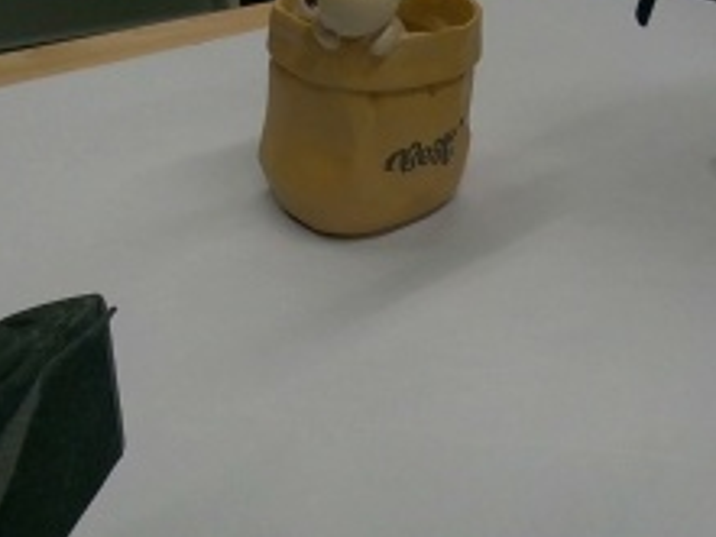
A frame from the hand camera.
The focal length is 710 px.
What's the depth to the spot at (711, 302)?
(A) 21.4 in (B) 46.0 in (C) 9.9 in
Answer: (C) 9.9 in
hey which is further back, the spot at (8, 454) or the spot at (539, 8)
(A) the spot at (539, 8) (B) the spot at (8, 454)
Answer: (A) the spot at (539, 8)
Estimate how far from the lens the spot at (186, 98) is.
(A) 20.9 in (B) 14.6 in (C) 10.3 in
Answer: (B) 14.6 in
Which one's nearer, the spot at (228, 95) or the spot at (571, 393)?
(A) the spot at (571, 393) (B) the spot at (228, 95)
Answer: (A) the spot at (571, 393)
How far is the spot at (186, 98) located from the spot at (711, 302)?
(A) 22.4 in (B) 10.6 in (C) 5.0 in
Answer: (B) 10.6 in
